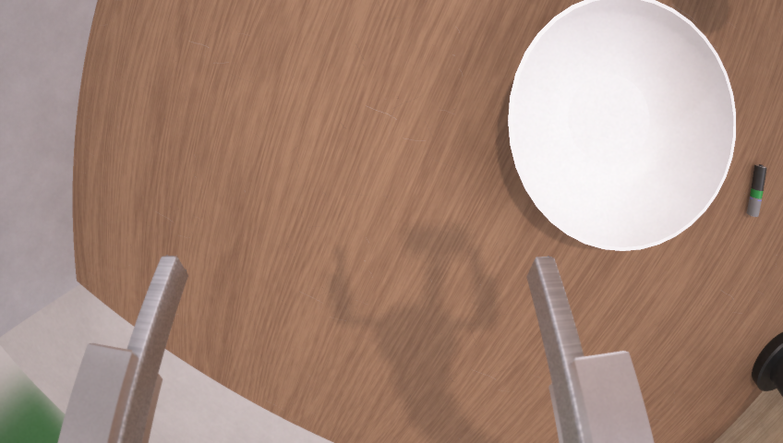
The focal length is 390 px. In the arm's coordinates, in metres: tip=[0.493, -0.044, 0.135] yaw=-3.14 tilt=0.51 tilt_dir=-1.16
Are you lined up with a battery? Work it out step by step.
Battery: at (756, 190)
Spot straight below the gripper: (430, 147)
Error right in the image ~ 0.329 m
Error up in the image ~ -0.006 m
Image right, in the arm's axes = (cos(yaw), sin(yaw)) = (cos(-3.14), sin(-3.14)) = (-1.000, -0.002)
Image up, in the arm's axes = (-sin(yaw), cos(yaw)) = (0.002, -1.000)
Move = error right * image right + error up * image up = 0.329 * (-1.000, -0.002) + (-0.006) * (0.002, -1.000) = (-0.329, 0.005) m
Target = tip + move = (0.493, -0.044) + (-0.329, 0.005) = (0.164, -0.039) m
Length of the move = sqrt((-0.329)**2 + 0.005**2) = 0.329 m
Lined up (within 0.02 m)? 0.329 >= 0.02, so no
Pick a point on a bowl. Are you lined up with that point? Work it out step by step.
Bowl: at (621, 123)
Spot straight below the gripper: (430, 147)
Error right in the image ~ 0.165 m
Error up in the image ~ 0.035 m
Image right, in the arm's axes = (cos(yaw), sin(yaw)) = (cos(-3.14), sin(-3.14)) = (-1.000, -0.002)
Image up, in the arm's axes = (-sin(yaw), cos(yaw)) = (0.002, -1.000)
Move = error right * image right + error up * image up = 0.165 * (-1.000, -0.002) + 0.035 * (0.002, -1.000) = (-0.165, -0.035) m
Target = tip + move = (0.493, -0.044) + (-0.165, -0.035) = (0.328, -0.079) m
Length of the move = sqrt((-0.165)**2 + (-0.035)**2) = 0.169 m
Lined up (within 0.02 m)? 0.169 >= 0.02, so no
